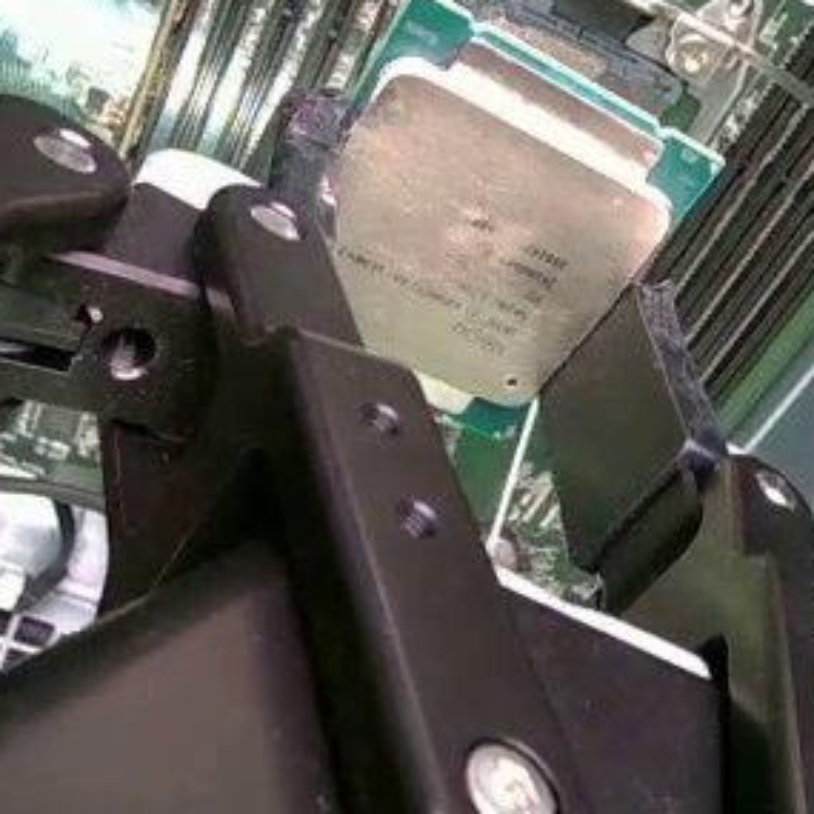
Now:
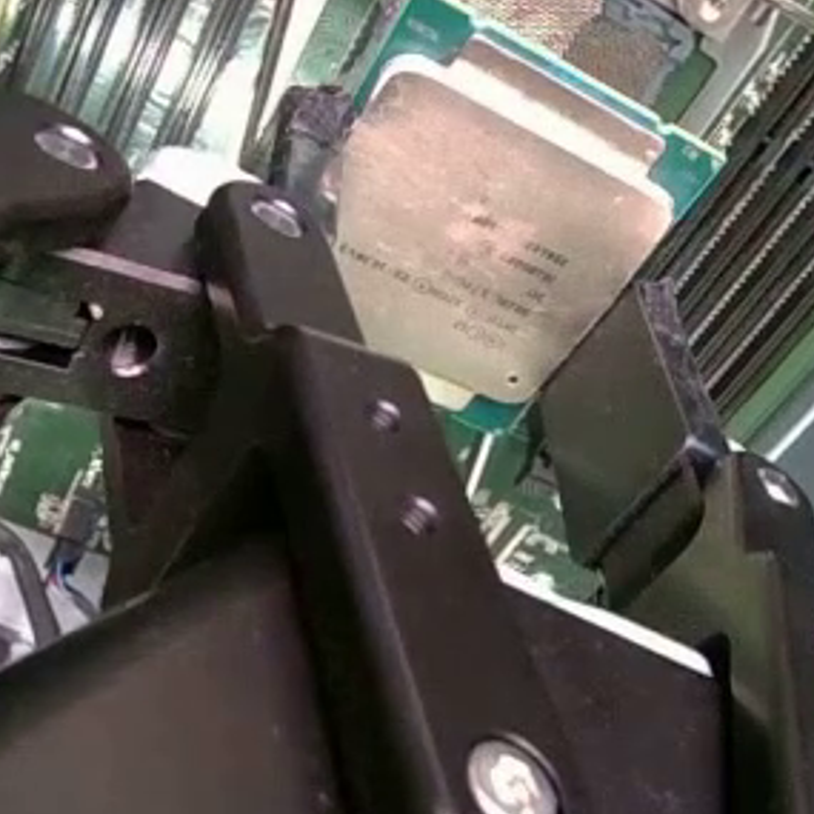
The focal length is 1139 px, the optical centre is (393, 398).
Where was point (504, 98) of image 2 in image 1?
moved
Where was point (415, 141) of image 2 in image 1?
moved
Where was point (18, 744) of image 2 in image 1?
on the gripper
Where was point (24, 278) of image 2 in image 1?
on the gripper
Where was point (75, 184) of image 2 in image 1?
on the gripper
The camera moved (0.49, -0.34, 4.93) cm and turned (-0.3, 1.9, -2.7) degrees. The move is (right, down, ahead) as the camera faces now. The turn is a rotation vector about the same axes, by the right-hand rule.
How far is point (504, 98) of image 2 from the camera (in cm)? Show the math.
Match in image 1: it moved, so can't triangulate
Estimated depth ~ 13.8 cm
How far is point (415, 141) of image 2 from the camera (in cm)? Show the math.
Match in image 1: it moved, so can't triangulate
Estimated depth ~ 13.9 cm
